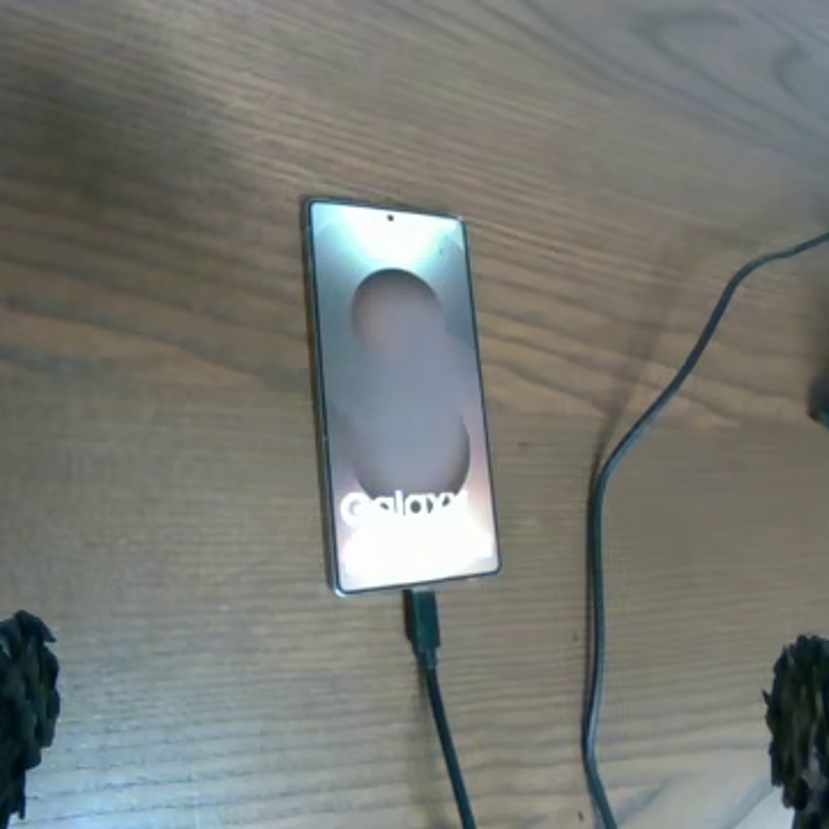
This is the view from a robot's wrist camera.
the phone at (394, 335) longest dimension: 16.1 cm
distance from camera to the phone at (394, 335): 32.2 cm
